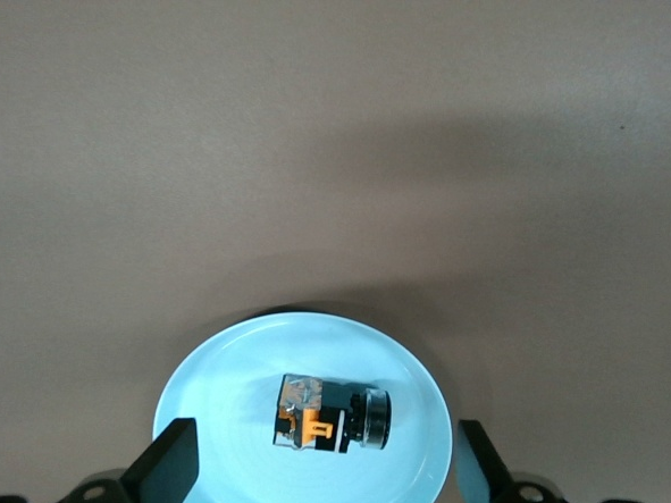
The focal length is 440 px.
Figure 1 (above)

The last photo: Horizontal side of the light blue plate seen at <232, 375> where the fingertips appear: right
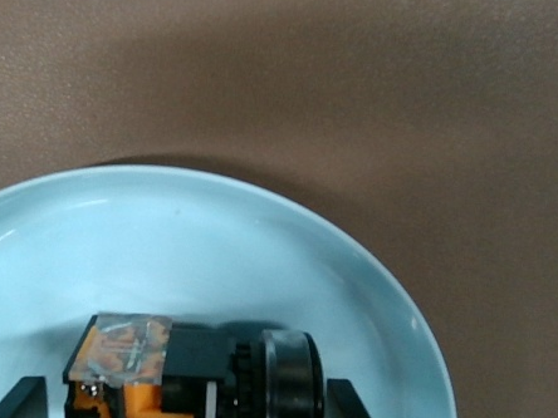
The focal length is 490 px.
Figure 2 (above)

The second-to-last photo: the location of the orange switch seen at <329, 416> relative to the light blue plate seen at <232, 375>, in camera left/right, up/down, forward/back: 62 mm to the right, 17 mm down and 26 mm back
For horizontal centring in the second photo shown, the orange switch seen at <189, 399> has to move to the right.
